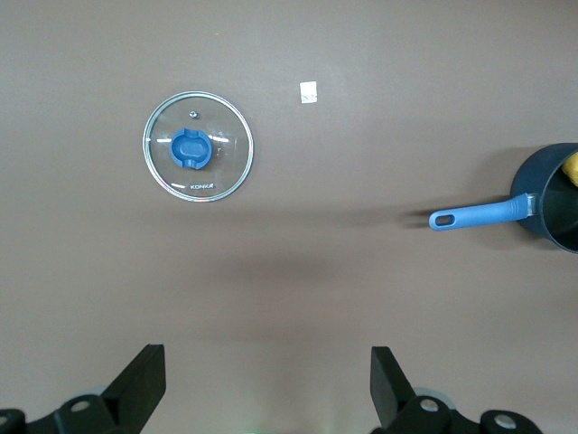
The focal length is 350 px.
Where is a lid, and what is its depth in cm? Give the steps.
Location: (197, 139)
Edge pixels: (197, 91), (197, 201)
Size in the image = 201 − 91 = 110 px
Actual size ≈ 17.2 cm
Depth = focal length × actual size / size in the image = 350 × 17.2 / 110 = 54.7 cm
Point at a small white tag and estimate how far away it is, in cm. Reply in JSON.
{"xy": [310, 86], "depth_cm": 54.2}
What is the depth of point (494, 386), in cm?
67.4
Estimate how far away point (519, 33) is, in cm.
53.1
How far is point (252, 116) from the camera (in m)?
0.550
